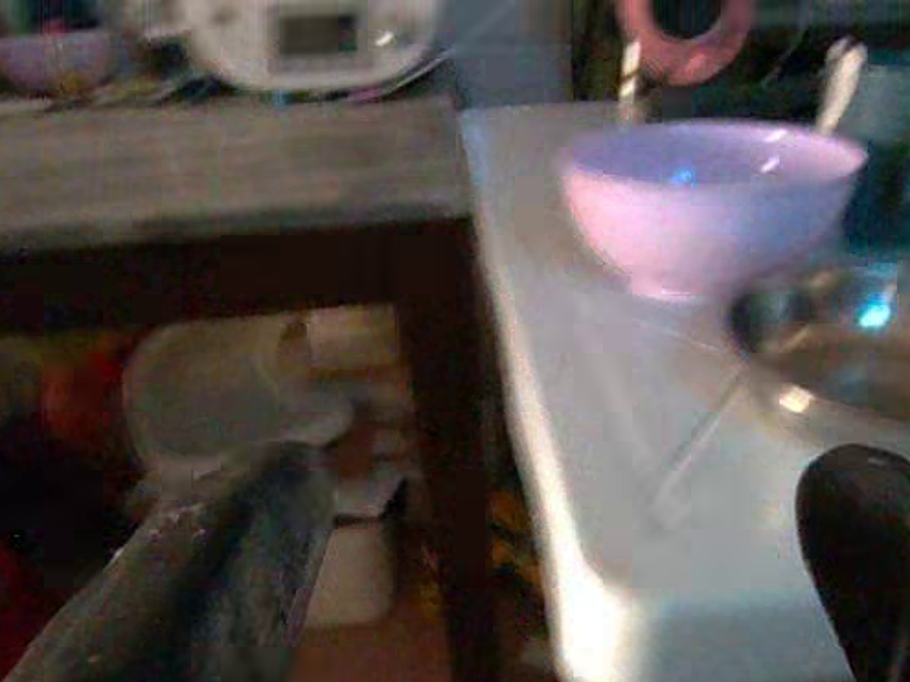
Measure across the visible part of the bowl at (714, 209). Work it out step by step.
Physical size ≈ 12.0 cm
Edges: (572, 218), (849, 201)
Size in the image = √((849 − 572)² + (218 − 201)²) = 278 px
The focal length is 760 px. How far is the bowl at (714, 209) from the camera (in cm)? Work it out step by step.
Depth = focal length × physical size / size in the image = 760 × 12.0 / 278 = 32.8 cm
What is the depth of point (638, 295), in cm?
36.6
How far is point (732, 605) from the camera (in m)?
0.20
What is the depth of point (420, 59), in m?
0.80
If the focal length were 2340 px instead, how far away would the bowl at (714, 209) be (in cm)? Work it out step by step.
Depth = focal length × physical size / size in the image = 2340 × 12.0 / 278 = 101.0 cm
